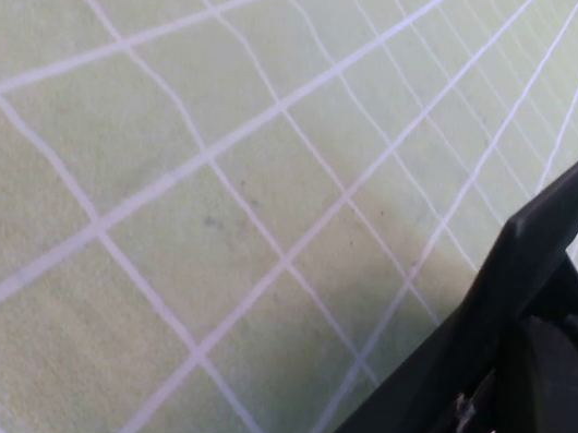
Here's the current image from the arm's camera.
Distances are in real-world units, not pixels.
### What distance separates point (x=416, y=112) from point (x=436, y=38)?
75mm

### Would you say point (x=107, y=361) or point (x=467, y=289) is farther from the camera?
Point (x=467, y=289)

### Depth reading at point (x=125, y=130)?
177mm

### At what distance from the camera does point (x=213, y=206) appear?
188mm

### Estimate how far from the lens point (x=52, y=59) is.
171mm

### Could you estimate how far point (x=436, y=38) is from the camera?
354mm

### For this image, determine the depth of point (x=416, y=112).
300mm

